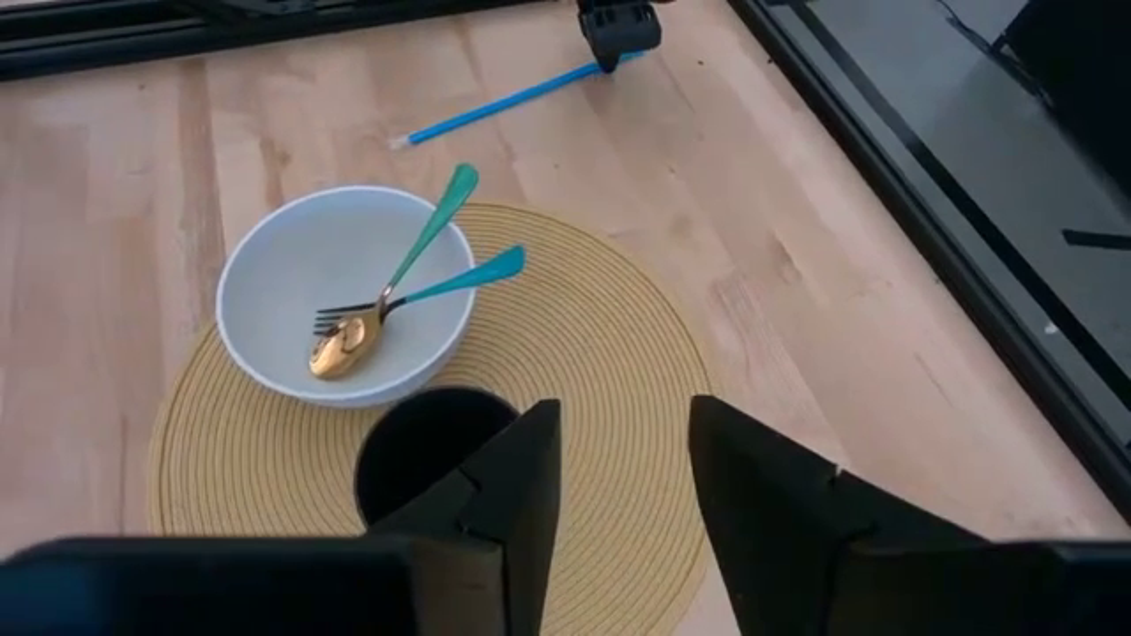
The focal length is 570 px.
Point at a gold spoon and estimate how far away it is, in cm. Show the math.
Pixel: (350, 338)
Edge pixels: (320, 377), (478, 178)
Size in pixels = sqrt((478 - 320)^2 + (377 - 178)^2) = 254 px
Physical size ≈ 16.3 cm
Distance from the camera = focal length * physical size / size in pixels = 570 * 16.3 / 254 = 36.6 cm
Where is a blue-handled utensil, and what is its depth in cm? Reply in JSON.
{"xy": [504, 265], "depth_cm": 32.9}
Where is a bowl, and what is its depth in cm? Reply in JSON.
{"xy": [315, 258], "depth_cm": 38.3}
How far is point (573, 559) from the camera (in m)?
0.341
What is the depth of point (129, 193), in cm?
44.5
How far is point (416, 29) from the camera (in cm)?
56.3
